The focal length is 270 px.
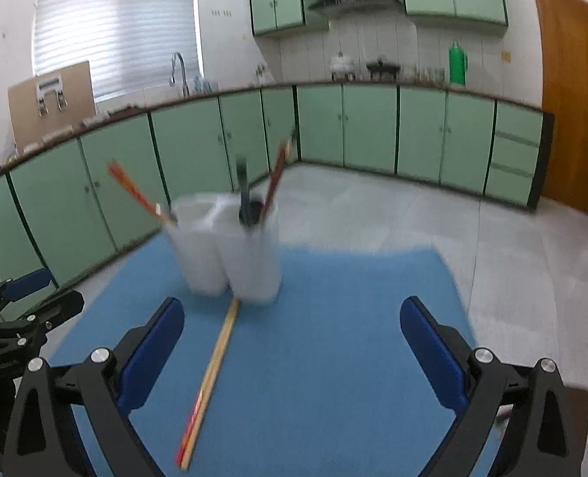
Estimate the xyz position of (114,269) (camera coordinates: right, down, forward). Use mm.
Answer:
(-1009, 187, 1261)

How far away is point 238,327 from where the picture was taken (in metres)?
0.32

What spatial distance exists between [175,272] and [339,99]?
6.625ft

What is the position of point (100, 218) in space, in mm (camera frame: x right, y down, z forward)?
(-1056, -96, 1177)

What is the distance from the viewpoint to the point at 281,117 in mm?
2122

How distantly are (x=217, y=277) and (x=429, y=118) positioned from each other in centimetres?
187.4

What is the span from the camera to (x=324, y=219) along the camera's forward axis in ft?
5.14

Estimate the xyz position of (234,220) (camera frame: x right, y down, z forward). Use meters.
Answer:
(-0.076, -0.023, 0.334)

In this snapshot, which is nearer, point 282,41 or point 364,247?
point 364,247

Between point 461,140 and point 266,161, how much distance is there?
60.43 inches

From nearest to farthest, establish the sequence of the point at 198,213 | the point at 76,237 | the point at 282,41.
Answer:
1. the point at 198,213
2. the point at 76,237
3. the point at 282,41

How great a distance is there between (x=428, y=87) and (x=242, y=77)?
5.684ft

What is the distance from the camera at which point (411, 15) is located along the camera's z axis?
132.6cm

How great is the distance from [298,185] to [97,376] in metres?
2.04

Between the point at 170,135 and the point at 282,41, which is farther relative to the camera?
the point at 282,41

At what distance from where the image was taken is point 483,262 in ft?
3.59

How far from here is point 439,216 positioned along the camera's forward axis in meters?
1.50

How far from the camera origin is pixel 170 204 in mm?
1540

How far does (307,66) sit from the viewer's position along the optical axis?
2.45 m

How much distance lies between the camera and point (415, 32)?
1.65 meters

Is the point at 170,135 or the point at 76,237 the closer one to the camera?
the point at 76,237

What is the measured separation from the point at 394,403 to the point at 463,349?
20.2 cm

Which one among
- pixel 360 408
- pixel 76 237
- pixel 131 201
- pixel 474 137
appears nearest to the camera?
pixel 360 408
